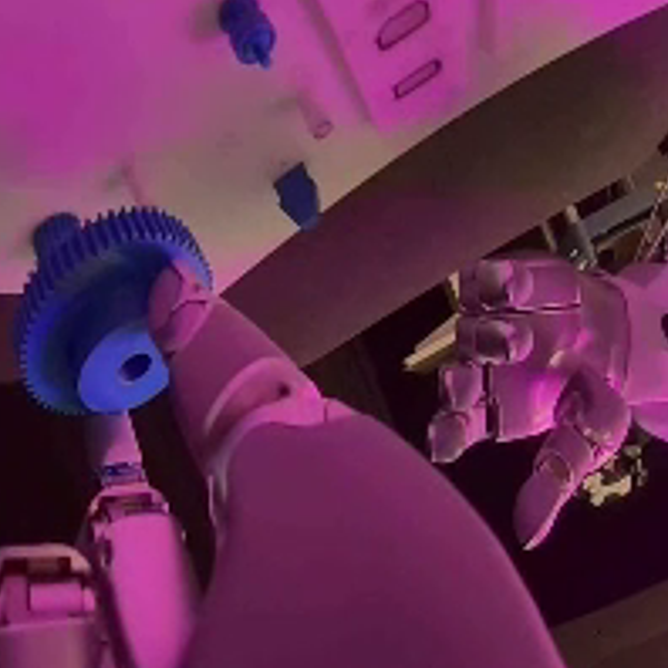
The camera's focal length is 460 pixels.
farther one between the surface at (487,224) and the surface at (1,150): the surface at (487,224)
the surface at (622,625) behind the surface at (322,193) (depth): 211.4 centimeters
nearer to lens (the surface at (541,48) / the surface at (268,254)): the surface at (541,48)
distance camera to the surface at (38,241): 16.0 centimeters
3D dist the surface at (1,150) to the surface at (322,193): 18.5 centimeters
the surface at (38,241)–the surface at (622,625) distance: 330.1 centimeters
